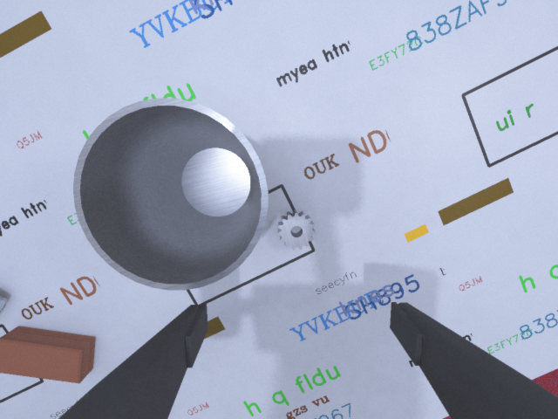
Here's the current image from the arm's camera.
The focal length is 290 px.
In the left-right direction, how far is the block at (46,354) from the fingers? Tell me briefly.
Answer:
About 19.7 centimetres to the left.
Hey, is the gear at (299,236) within 4 centimetres of your fingertips right now? Answer yes or no.
Answer:
no
to point at the cup at (170,194) how must the gripper move in left right and up down
Answer in a sentence.
Answer:
8.9 centimetres to the left and 5.4 centimetres up should do it.
Which way should you move, and how far in each direction, so you point directly at pixel (534,245)? Tell me briefly.
Answer:
20.9 centimetres to the right and 0.6 centimetres up, roughly.
For alignment with pixel (79,289), is a rightward move of the end effector required? Answer yes or no.
Answer:
no
Can you tell me how I should move the hand, sideways, vertically and forward or back, to get to pixel (137,140)? Answer in a sentence.
Answer:
The fingertips need to go 8.3 centimetres to the left, 8.8 centimetres up and 1.7 centimetres forward.
How far is it, along the gripper's heading, from the fingertips to the cup at (170,194)? Answer in a sentence.
Answer:
That'd be 7.2 centimetres.
Report the block at (46,354)'s offset above or below the gripper's aim line in the gripper frame. Tell me briefly.
Answer:
7.6 centimetres down in the wrist view.
